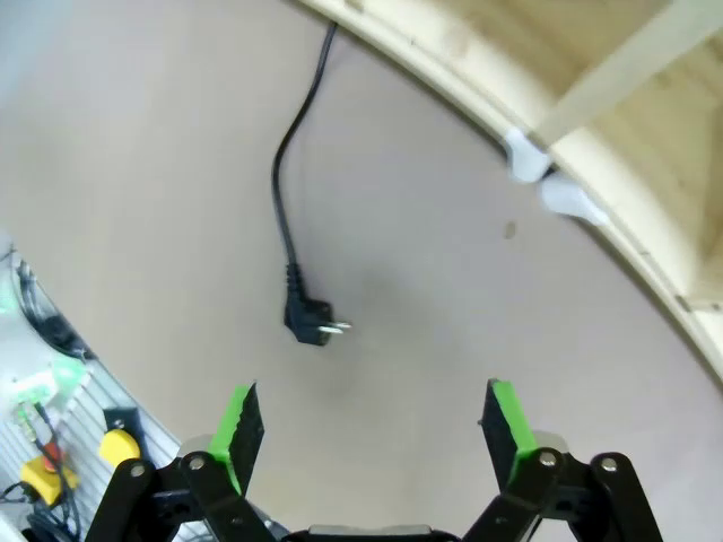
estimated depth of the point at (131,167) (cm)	35
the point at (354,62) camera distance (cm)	34
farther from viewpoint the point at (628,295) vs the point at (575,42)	point at (628,295)
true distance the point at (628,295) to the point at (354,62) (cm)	34
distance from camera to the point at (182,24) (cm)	35
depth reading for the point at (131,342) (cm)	36
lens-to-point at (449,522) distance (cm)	35
